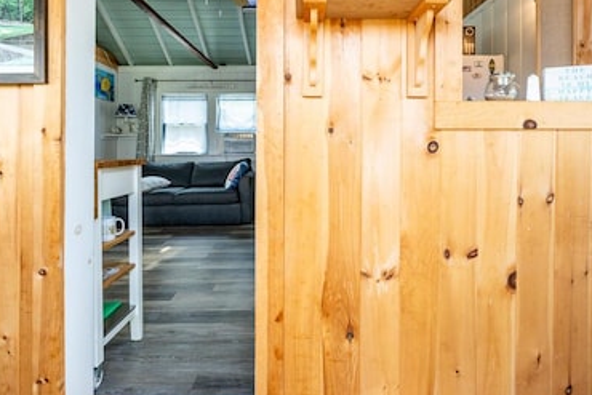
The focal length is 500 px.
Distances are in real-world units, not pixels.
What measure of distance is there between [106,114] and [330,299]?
28.1 ft

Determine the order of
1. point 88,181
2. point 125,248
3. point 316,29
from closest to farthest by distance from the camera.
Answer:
1. point 316,29
2. point 88,181
3. point 125,248

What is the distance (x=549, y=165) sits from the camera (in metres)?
1.83

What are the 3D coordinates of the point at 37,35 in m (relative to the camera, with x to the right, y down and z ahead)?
(-0.94, -0.60, 1.83)

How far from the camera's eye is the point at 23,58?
185 cm

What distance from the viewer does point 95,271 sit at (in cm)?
228

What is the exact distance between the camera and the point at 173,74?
966cm

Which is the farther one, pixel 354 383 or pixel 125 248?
pixel 125 248

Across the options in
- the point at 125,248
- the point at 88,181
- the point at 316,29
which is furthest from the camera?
the point at 125,248

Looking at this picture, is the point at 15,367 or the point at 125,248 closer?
the point at 15,367

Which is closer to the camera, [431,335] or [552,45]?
[431,335]

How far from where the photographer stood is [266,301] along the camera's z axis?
1888mm

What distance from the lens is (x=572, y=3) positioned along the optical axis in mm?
2234

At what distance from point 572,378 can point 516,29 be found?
11.1 ft

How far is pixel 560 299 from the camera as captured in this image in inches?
73.6

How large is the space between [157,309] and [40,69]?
2037 millimetres

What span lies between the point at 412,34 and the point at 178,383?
1.85 meters

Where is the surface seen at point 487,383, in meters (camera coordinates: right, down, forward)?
(0.72, 0.69, 1.90)

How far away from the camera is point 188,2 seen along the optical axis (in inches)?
309

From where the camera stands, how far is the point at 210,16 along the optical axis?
27.0 feet

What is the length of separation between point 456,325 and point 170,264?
11.1 ft

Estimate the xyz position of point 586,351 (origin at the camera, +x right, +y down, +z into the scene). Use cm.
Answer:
(109, 57, 188)

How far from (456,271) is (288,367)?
0.72 meters
